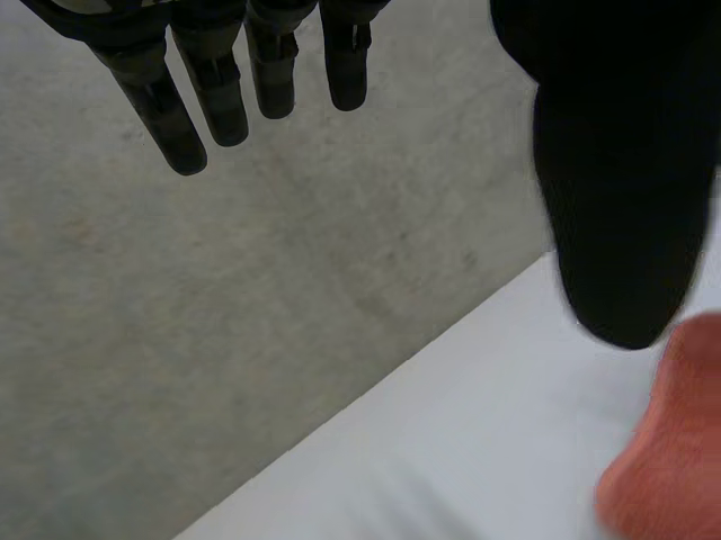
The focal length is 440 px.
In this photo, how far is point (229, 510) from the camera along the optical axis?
569 millimetres

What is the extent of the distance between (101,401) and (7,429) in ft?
0.346

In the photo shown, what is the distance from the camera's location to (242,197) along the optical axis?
2.075ft

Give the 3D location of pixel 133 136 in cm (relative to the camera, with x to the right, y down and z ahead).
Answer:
(-30.8, -18.5, 59.2)

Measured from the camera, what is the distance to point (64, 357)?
1.833 ft

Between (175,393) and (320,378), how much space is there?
201 millimetres

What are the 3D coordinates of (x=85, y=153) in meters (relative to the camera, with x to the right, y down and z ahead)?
(-0.362, -0.158, 0.574)

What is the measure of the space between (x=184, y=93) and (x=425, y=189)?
0.384 meters

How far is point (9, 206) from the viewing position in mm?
546

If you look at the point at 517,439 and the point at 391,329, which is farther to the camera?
the point at 391,329

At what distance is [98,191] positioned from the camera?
0.577 m

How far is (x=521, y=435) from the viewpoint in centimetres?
37.2

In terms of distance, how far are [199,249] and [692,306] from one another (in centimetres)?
57.0

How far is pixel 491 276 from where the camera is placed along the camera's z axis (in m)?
0.751

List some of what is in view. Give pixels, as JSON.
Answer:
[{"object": "orange towel", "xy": [664, 451]}]

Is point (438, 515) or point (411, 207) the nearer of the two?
point (438, 515)

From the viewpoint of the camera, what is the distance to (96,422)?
1.860 ft
